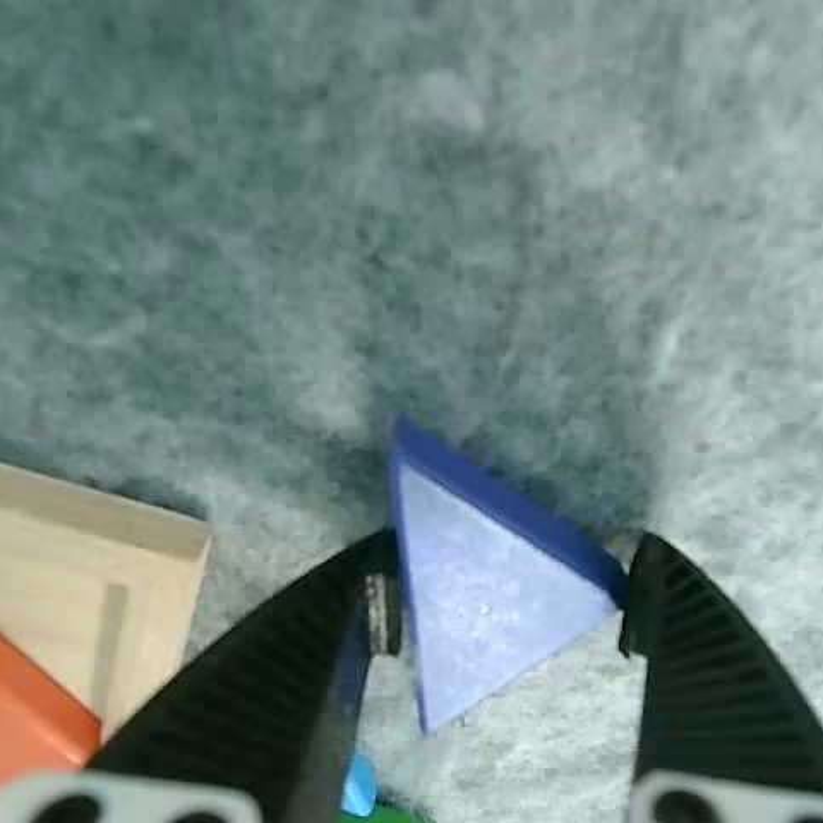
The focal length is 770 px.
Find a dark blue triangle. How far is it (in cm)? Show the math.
Pixel: (480, 604)
Endpoints: (402, 577), (604, 550)
Apparent span = √((604 − 402)² + (577 − 550)²) = 204 px
Real span ≈ 3.1 cm
Depth = focal length × real span ÷ apparent span = 770 × 3.1 ÷ 204 = 11.7 cm
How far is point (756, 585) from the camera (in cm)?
12.8
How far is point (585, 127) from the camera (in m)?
0.090
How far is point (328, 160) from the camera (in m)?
0.093
